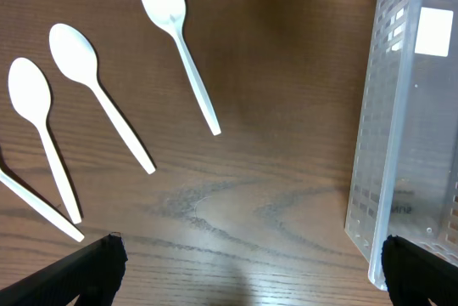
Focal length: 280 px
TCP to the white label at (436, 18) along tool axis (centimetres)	23.2
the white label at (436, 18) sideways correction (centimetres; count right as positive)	18.5
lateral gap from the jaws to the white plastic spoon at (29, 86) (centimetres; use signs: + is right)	-21.4
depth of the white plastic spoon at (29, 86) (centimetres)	26.4
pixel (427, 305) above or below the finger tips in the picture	below
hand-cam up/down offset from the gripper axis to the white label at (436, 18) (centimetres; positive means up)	7.3
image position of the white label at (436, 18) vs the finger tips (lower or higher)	higher
